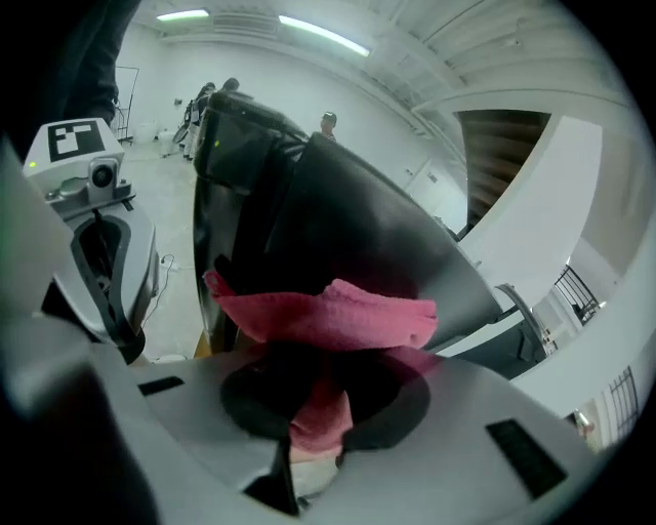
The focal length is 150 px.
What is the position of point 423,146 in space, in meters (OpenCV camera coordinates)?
(2.116, -2.420, 2.539)

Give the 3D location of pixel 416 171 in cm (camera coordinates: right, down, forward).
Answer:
(207.4, -197.8, 292.8)

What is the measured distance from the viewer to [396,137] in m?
2.525

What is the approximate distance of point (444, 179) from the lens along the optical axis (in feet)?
9.578

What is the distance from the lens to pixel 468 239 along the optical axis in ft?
2.753

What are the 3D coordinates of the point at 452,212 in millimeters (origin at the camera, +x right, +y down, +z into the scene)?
(3436, -1250, 3383)

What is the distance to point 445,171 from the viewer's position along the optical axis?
2792mm

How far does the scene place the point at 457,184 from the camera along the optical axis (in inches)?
114.25

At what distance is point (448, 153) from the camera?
7.523ft

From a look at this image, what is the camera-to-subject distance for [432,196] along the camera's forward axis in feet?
10.570

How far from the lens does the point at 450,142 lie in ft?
6.153

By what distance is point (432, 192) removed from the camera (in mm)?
3160
